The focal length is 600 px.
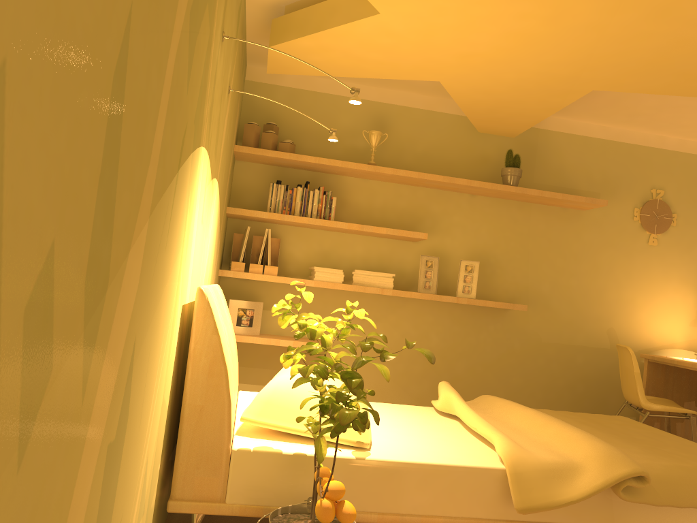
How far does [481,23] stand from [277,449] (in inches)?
76.8

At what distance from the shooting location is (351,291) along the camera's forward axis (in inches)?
167

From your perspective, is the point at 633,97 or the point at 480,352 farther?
the point at 480,352

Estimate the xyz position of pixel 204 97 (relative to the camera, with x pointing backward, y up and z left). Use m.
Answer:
(-1.85, 0.50, 0.44)

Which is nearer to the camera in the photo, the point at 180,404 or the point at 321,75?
the point at 180,404

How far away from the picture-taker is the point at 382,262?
429 centimetres

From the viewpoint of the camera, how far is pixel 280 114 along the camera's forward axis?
420cm

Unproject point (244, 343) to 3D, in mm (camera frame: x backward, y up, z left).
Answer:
(-4117, -559, 708)

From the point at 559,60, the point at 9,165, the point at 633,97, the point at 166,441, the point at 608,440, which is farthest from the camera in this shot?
the point at 633,97

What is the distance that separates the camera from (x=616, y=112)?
4.26m

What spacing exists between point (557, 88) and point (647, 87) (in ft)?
1.46

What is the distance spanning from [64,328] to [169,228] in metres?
0.77

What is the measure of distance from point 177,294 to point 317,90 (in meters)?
2.82

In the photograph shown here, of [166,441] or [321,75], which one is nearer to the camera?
[166,441]

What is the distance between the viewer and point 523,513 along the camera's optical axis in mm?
2003

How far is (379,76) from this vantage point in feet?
11.2

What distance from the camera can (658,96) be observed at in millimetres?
3879

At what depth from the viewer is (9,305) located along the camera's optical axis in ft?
1.75

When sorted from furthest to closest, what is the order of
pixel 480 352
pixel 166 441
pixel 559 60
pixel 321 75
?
pixel 480 352
pixel 321 75
pixel 559 60
pixel 166 441

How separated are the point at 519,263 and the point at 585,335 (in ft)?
2.44

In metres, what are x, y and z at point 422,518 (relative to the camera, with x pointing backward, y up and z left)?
(-2.04, -0.87, -0.25)

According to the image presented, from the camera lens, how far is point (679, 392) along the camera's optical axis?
444 cm

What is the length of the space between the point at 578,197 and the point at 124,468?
3.73 meters
